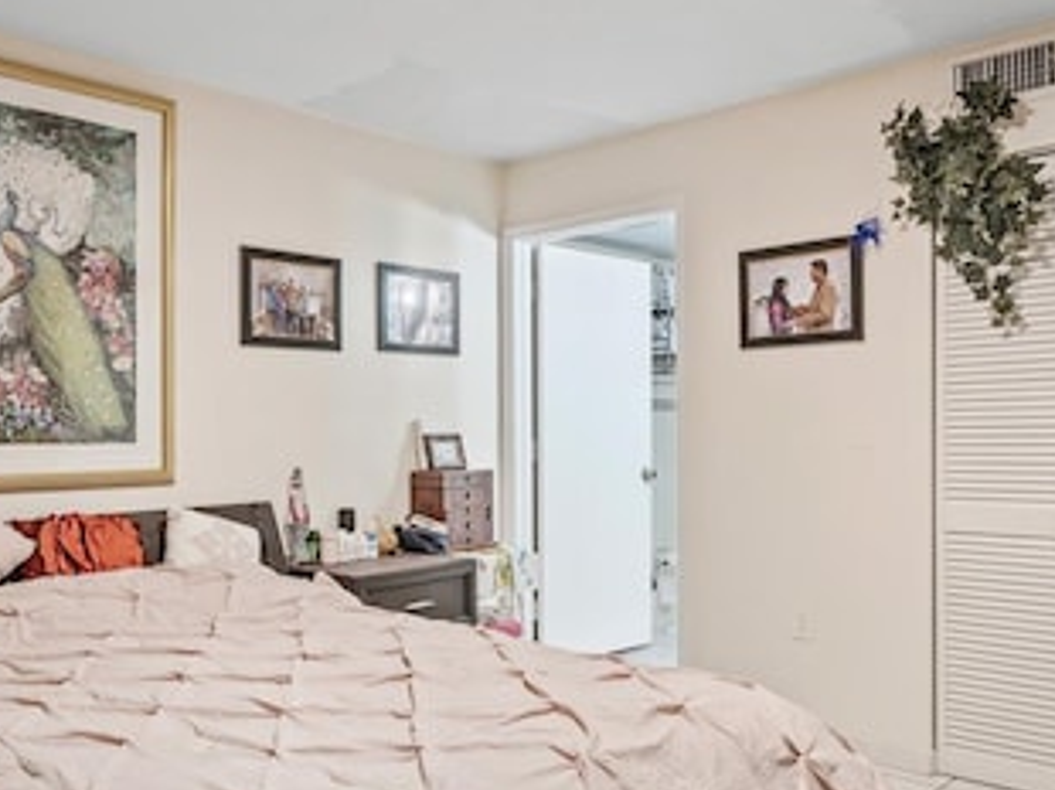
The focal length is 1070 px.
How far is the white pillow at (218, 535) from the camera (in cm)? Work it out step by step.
Edge pixels: (164, 540), (262, 542)
Real span ≈ 34.0 cm
Span in the image = √((262 − 164)² + (542 − 540)²) = 98 px
Distance from the camera = focal length × real span ÷ span in the image = 1070 × 34.0 ÷ 98 = 371.2 cm
